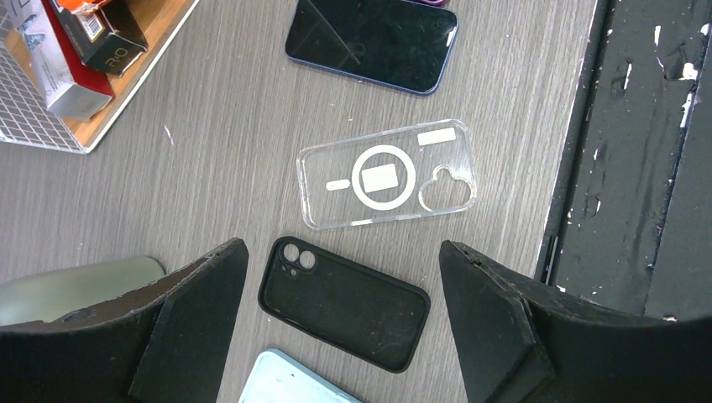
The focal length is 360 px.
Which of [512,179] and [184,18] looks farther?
[184,18]

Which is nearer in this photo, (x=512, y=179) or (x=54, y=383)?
(x=54, y=383)

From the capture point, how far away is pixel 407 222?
0.311 metres

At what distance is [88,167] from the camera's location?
1.372 ft

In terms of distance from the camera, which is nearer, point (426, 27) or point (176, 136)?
point (426, 27)

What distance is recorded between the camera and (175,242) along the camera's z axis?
1.250 ft

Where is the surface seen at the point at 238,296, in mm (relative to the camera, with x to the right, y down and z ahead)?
(-44, 35, 135)

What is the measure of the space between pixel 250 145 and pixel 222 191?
5.5cm

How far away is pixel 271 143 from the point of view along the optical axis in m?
0.348

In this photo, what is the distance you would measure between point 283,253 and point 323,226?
0.049 metres

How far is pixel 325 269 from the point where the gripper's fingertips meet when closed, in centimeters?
18.6

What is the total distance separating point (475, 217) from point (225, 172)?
0.242m

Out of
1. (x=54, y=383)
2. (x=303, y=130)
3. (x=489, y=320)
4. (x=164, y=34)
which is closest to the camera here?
(x=54, y=383)

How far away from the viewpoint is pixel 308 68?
1.108ft

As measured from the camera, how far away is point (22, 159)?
450 mm

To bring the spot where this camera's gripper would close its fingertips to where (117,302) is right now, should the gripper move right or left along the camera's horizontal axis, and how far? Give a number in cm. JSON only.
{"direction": "left", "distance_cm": 5.3}

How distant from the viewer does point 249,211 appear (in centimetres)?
35.5

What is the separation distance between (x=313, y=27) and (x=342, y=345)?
0.943 ft

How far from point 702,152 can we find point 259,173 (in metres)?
0.347

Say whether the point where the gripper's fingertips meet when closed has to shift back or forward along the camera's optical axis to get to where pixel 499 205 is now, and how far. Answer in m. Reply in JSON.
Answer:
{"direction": "forward", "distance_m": 0.140}

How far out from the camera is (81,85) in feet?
1.153

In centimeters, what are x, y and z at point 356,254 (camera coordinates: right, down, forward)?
(0.0, 4.7, 32.3)

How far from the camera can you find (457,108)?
29.9 cm

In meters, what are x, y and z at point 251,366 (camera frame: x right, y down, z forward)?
(-0.103, 0.161, 0.354)

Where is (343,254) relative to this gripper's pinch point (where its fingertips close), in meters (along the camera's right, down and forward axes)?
(-0.008, 0.029, 0.178)

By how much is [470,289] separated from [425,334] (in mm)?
211

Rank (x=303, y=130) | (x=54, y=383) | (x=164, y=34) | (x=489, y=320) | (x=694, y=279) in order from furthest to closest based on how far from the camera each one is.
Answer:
1. (x=164, y=34)
2. (x=303, y=130)
3. (x=694, y=279)
4. (x=489, y=320)
5. (x=54, y=383)
